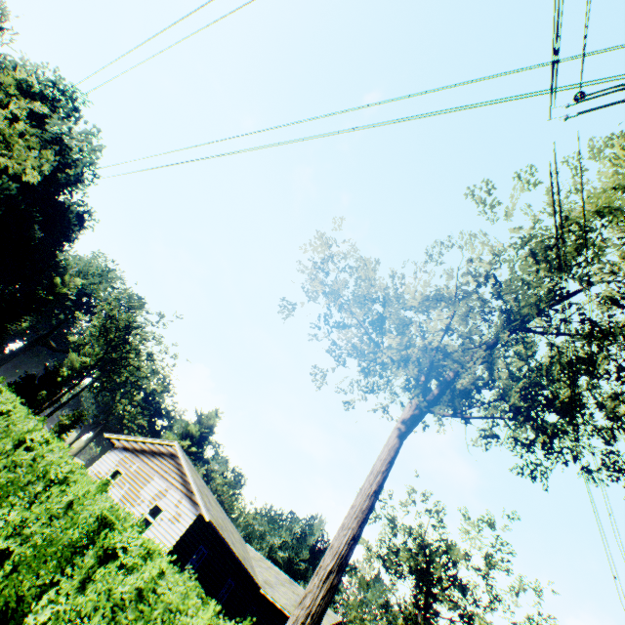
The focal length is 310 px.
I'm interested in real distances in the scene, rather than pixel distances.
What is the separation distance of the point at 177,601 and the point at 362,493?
5.19m

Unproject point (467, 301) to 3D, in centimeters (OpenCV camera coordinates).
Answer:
(710, -51, 1433)

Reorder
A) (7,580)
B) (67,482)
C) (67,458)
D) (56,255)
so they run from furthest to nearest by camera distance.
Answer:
(56,255) > (67,458) > (67,482) > (7,580)

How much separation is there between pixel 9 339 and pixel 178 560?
88.6m

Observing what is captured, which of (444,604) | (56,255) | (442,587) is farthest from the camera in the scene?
(56,255)

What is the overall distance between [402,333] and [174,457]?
17.8 metres

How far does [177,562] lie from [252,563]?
410 inches

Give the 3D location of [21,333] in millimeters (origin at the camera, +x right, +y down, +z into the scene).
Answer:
(-71702, 5182, 77125)

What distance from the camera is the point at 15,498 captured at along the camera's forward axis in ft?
23.6

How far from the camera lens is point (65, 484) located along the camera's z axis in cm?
752

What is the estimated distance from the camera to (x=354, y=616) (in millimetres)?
72562

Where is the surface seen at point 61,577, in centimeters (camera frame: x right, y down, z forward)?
(-450, 474, 559)

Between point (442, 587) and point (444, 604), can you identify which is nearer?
point (444, 604)

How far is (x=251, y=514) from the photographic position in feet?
253

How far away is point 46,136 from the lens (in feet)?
151

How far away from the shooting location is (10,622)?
5477mm

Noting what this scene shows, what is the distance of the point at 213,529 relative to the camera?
755 inches

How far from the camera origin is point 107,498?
6.99 metres

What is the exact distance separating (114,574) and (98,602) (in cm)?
39

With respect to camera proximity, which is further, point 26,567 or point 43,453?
point 43,453

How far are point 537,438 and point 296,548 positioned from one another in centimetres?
7364

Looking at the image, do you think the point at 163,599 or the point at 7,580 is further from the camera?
the point at 7,580

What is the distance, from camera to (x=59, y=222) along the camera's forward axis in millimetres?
49844
